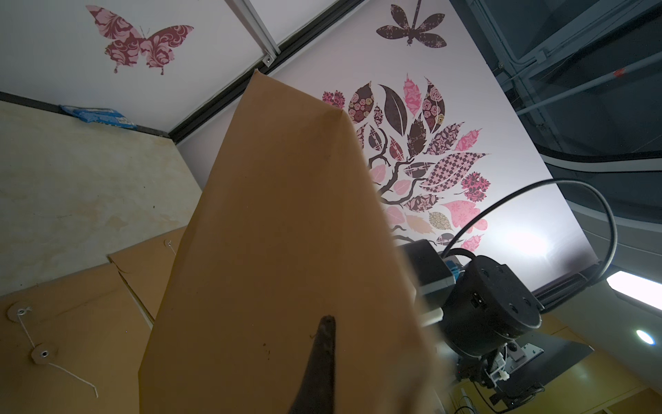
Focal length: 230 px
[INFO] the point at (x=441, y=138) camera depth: 710 mm
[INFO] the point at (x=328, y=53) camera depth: 732 mm
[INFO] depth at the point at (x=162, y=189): 589 mm
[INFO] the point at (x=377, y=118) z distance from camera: 729 mm
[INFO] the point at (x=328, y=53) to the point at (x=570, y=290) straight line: 988 mm
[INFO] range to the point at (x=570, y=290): 678 mm
